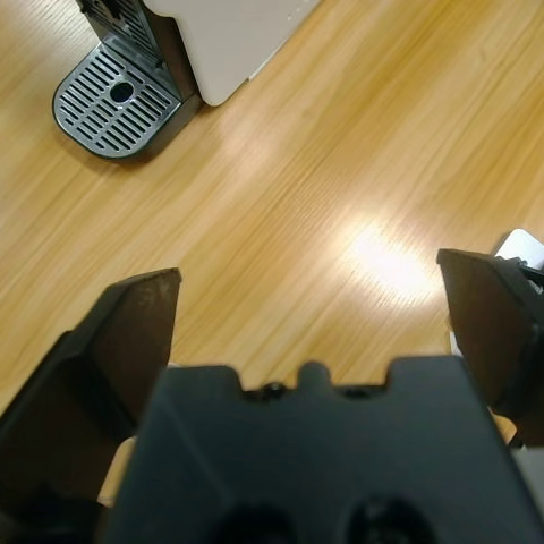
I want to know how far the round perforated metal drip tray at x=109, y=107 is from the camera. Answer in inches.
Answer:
The camera is 10.4 inches from the round perforated metal drip tray at x=109, y=107.
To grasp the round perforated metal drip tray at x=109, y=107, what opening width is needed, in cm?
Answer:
Around 8.3 centimeters, I'd say.
